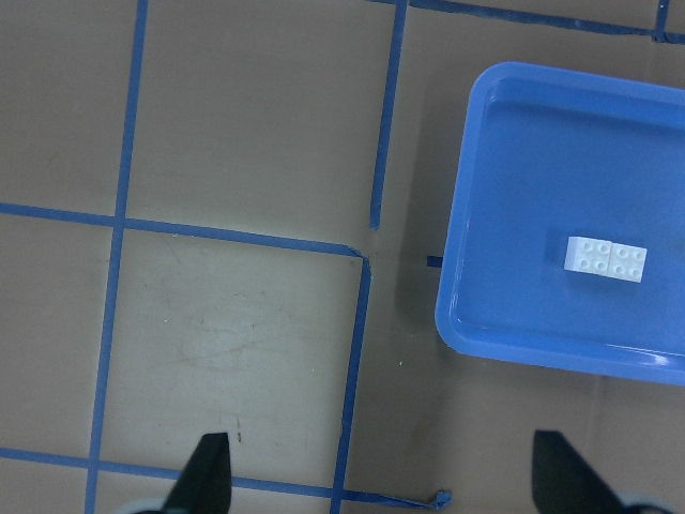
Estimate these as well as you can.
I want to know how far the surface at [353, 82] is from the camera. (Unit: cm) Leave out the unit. 46.7
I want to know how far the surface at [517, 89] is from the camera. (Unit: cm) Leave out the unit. 45.3
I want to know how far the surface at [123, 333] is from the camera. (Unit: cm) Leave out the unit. 47.9
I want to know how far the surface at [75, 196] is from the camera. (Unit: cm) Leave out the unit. 47.1
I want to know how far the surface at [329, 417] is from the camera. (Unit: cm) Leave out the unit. 48.5
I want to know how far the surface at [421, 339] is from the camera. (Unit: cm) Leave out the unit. 48.1
